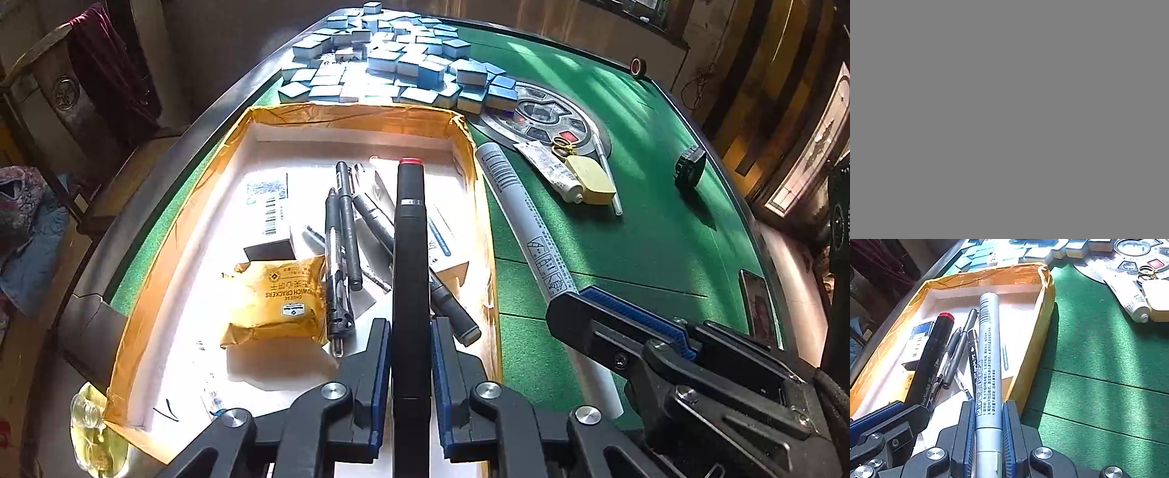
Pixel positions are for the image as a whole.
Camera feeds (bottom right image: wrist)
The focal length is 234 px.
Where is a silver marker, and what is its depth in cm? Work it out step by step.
Location: (988, 351)
Opposite edges: (975, 400), (1002, 400)
Apparent span = 1002 − 975 = 27 px
Real span ≈ 1.4 cm
Depth = focal length × real span / apparent span = 234 × 1.4 / 27 = 12.1 cm
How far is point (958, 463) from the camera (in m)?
0.073
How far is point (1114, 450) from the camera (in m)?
0.166
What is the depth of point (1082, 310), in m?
0.279
